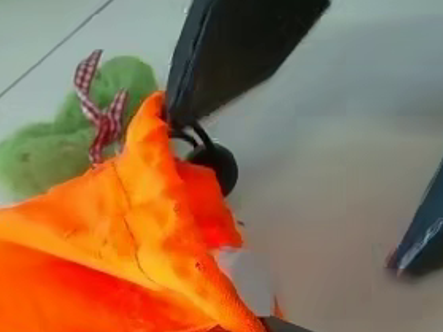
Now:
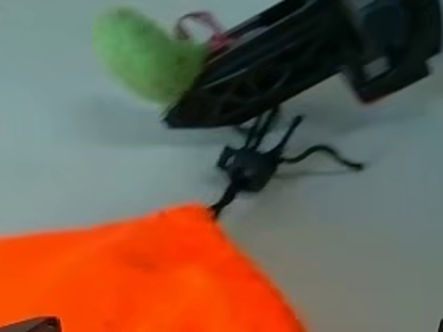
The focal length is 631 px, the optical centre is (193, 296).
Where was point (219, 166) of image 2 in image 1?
moved
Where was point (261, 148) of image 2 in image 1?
moved
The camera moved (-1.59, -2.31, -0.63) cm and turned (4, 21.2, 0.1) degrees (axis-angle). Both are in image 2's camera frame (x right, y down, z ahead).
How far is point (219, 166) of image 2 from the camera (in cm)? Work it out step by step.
In image 1: it moved, so can't triangulate
Depth ~ 24.9 cm
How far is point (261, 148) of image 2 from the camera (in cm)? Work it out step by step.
In image 1: it moved, so can't triangulate
Depth ~ 25.7 cm
